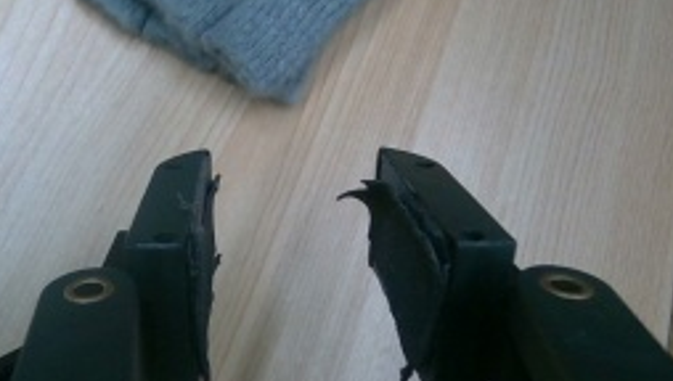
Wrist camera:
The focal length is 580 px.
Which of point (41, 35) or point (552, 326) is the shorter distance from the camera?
point (552, 326)
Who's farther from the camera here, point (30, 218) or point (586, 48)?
point (586, 48)
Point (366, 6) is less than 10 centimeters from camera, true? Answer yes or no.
no
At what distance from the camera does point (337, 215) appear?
15.6 centimeters
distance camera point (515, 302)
7.5 centimeters
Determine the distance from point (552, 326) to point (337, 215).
9.2 centimeters
